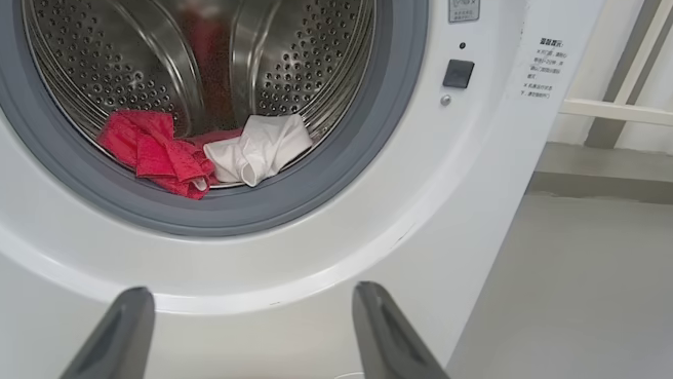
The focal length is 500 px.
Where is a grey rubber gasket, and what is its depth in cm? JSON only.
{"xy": [239, 211], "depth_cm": 46.6}
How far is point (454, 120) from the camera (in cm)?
43.1
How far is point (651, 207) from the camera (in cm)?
129.1
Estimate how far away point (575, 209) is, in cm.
125.2
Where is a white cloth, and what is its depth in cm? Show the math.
Location: (248, 157)
Endpoints: (216, 174), (302, 121)
Size in pixels = sqrt((302 - 216)^2 + (174 - 121)^2) = 101 px
Actual size ≈ 10.6 cm
Distance = focal length * actual size / size in pixels = 500 * 10.6 / 101 = 52.5 cm
